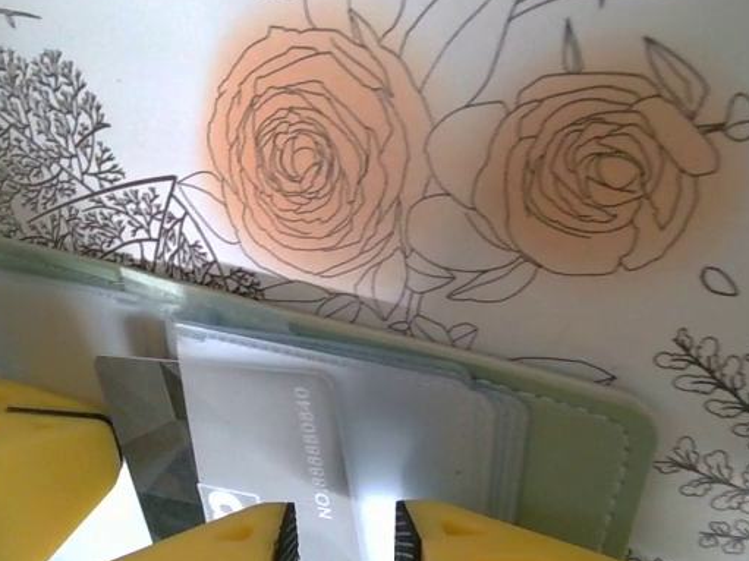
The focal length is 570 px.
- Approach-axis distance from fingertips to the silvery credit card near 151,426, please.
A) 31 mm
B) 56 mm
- A
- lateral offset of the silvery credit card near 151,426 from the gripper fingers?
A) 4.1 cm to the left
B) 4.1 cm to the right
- A
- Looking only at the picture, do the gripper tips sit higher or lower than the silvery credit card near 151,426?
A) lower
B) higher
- A
